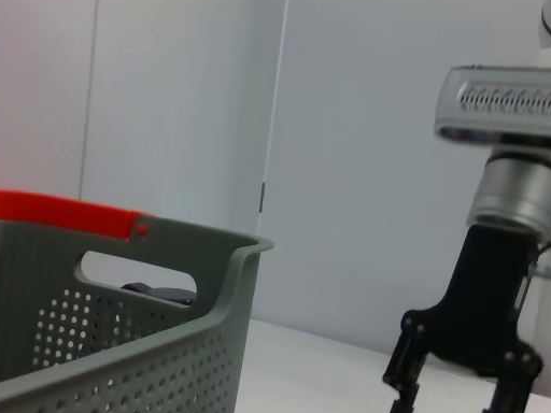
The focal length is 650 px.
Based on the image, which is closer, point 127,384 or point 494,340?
point 127,384

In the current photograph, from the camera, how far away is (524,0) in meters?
0.824

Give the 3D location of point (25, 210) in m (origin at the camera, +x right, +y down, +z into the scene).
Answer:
(-0.205, 0.003, 0.535)

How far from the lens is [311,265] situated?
94.5 centimetres

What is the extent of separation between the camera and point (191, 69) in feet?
2.456

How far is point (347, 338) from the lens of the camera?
935 mm

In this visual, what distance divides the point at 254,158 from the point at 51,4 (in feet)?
1.338

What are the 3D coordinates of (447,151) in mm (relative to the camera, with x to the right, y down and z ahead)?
(224, -73, 868)

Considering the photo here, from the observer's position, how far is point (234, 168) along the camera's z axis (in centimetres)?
87.3

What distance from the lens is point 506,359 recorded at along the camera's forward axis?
403 millimetres

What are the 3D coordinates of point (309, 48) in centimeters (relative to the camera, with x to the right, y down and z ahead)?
(4.7, -22.1, 92.4)

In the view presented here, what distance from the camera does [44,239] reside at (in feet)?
1.741

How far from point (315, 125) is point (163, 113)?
0.912 feet

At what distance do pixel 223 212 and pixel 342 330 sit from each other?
247mm

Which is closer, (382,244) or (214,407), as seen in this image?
(214,407)

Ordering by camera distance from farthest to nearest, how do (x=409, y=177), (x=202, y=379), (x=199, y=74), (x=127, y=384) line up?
(x=409, y=177) → (x=199, y=74) → (x=202, y=379) → (x=127, y=384)

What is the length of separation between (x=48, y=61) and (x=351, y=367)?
507mm

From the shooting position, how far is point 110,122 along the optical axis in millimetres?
643

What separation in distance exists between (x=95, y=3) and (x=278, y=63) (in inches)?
14.67

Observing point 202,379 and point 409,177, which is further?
point 409,177

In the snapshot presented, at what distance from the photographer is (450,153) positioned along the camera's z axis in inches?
34.12

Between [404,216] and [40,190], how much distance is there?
497mm

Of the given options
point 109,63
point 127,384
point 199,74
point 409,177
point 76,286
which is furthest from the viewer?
point 409,177
